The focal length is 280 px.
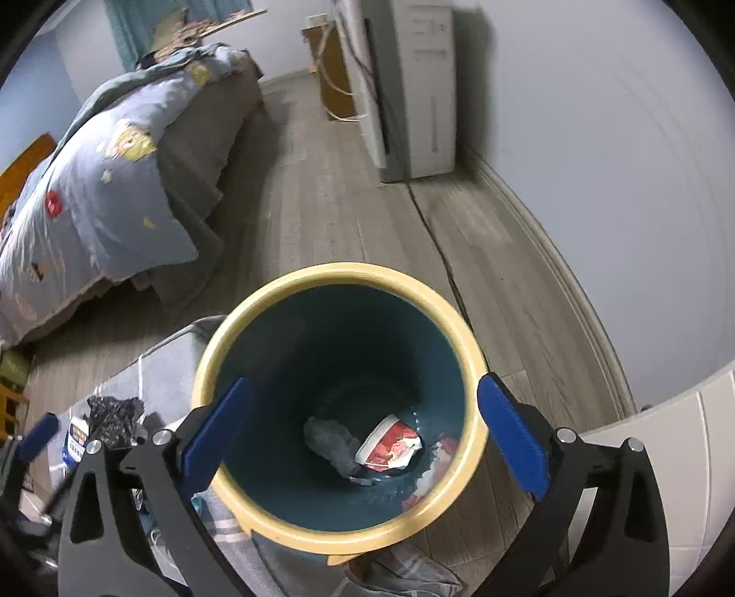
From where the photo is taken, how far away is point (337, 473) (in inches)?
14.55

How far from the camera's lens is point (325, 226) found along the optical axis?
28.03 inches

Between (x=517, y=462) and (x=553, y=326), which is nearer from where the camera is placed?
(x=517, y=462)

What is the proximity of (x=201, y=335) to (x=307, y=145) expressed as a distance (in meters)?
0.979

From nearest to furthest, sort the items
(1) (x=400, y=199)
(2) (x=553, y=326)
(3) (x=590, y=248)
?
(3) (x=590, y=248) → (2) (x=553, y=326) → (1) (x=400, y=199)

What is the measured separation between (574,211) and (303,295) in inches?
18.75

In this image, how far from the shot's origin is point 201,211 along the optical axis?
65.6 centimetres

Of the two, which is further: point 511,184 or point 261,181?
point 261,181

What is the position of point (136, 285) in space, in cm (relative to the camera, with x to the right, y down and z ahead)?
(-53.0, -3.6, 50.0)

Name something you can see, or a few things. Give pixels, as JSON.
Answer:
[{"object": "patterned quilt", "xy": [106, 184]}]

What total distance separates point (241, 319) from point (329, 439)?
0.232 m

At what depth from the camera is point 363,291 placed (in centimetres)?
28.0

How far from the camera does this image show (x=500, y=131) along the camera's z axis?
524 millimetres

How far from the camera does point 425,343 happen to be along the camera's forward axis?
0.283 metres

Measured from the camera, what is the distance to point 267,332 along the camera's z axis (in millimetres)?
290

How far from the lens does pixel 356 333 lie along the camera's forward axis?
1.152 feet

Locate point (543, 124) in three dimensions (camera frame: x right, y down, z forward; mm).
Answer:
(338, -331, 373)

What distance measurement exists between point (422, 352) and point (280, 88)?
2.608 m
